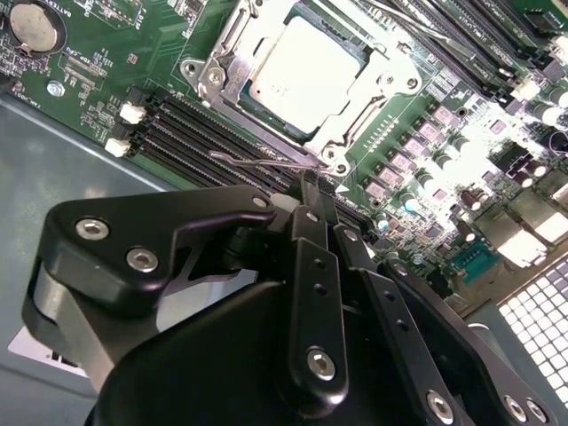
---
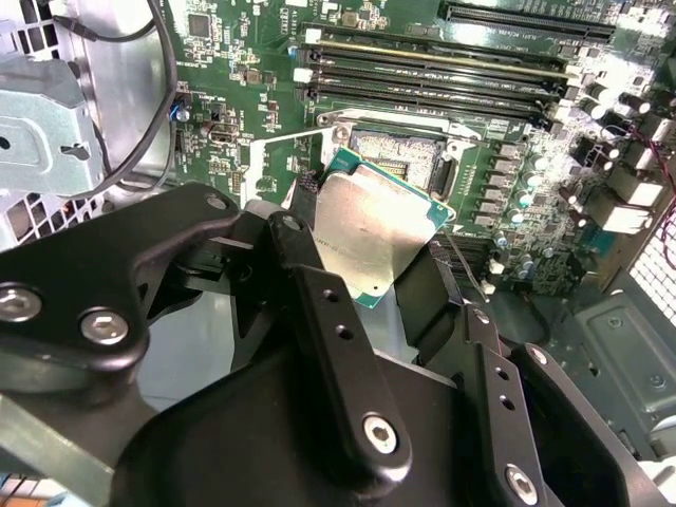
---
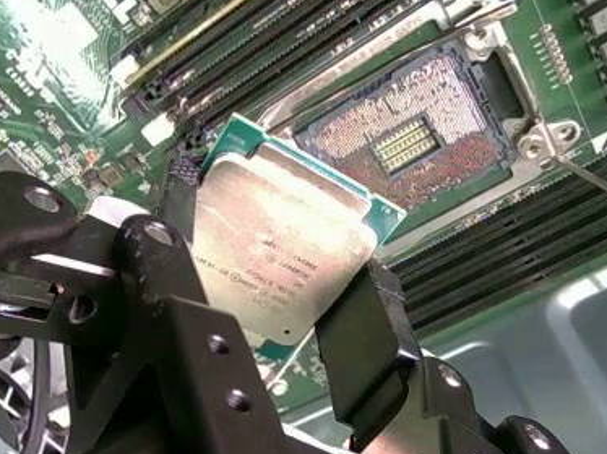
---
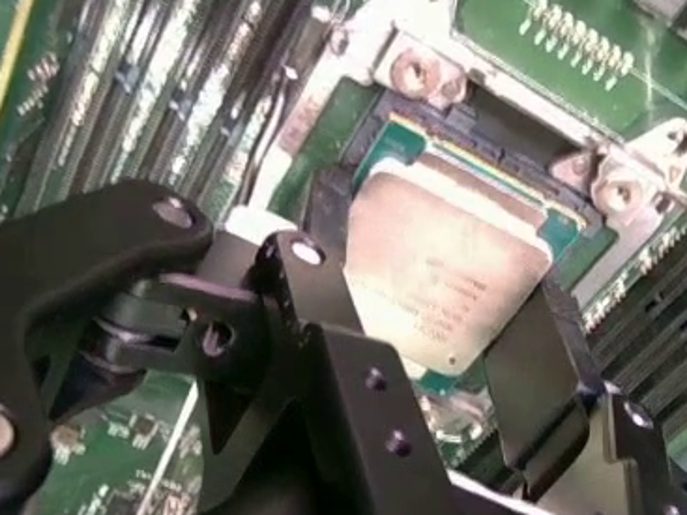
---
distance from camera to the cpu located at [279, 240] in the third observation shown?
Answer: ~0.154 m
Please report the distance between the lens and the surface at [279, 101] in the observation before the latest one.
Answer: ~0.216 m
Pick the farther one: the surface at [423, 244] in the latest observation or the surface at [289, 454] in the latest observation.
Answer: the surface at [423, 244] in the latest observation
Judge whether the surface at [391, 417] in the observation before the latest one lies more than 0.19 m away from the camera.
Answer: no
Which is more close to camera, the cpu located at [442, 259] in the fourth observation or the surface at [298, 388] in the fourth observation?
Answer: the surface at [298, 388] in the fourth observation
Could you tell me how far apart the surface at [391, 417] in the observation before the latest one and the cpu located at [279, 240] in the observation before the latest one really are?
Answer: ~0.051 m
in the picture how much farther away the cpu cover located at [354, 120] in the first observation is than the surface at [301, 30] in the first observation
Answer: ~0.023 m
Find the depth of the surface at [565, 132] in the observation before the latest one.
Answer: ~0.233 m
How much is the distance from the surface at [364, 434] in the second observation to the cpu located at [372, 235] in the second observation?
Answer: ~0.093 m
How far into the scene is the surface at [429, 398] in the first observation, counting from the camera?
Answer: ~0.066 m
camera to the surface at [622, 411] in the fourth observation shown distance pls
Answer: ~0.114 m
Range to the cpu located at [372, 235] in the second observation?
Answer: ~0.149 m
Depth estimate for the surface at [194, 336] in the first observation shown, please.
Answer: ~0.067 m
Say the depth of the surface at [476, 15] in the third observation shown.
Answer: ~0.207 m
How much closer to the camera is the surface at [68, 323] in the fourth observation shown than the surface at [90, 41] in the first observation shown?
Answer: 0.074 m
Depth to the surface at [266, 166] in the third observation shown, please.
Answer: ~0.153 m
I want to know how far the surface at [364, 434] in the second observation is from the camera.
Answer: ~0.062 m
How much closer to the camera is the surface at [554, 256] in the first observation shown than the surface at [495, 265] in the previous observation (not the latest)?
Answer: 0.073 m
